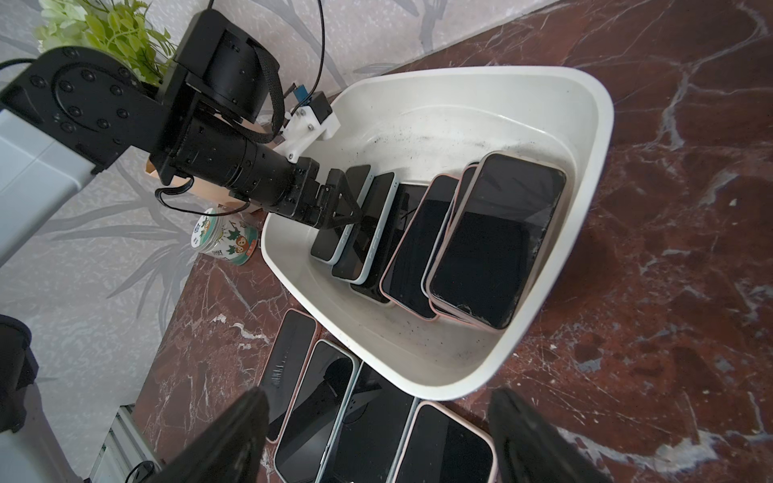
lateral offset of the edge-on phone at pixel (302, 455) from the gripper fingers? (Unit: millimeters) left 87
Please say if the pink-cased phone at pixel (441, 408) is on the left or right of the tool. right
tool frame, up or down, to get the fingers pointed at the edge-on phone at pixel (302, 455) down
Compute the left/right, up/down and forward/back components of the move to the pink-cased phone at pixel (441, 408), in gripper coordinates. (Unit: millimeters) right 58, down 150 and forward 98
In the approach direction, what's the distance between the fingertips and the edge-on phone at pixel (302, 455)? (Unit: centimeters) 11.4
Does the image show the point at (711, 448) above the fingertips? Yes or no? no
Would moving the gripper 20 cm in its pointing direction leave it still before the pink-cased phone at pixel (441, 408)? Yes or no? no
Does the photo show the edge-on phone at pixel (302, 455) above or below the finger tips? below
